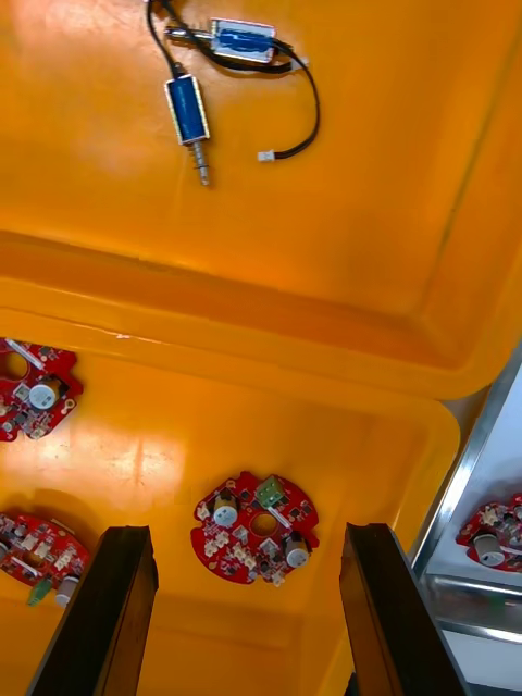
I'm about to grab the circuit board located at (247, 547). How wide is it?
Maybe 9.1 cm.
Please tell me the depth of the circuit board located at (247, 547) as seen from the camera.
The circuit board located at (247, 547) sits about 30.8 cm away.
